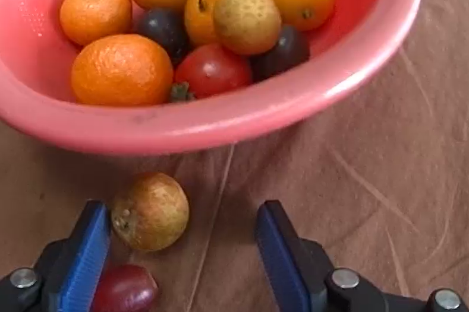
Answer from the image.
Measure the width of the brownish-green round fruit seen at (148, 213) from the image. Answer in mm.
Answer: 26
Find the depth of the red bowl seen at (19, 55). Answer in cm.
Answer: 14.5
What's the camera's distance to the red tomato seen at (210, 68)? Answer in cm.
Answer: 13.1
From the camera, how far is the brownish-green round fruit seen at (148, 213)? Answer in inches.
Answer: 4.4
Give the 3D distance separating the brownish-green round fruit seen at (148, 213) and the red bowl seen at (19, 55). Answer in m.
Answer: 0.088
